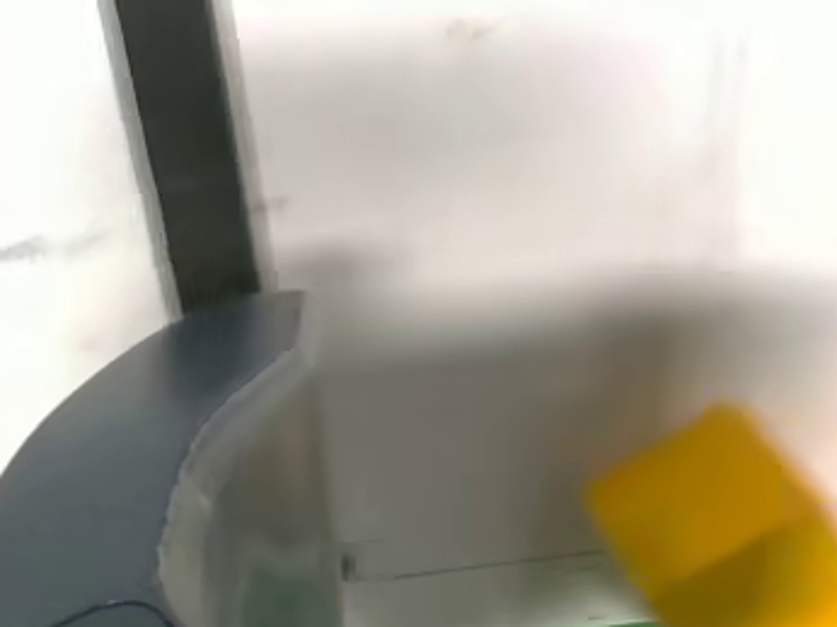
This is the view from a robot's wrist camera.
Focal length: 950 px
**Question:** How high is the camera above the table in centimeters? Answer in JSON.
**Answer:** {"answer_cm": 17.8}

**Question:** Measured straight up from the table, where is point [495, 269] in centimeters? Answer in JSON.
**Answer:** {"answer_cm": 0.0}

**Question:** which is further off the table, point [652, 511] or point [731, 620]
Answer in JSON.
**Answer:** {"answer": "point [731, 620]"}

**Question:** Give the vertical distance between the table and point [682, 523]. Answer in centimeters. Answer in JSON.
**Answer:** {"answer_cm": 2.2}

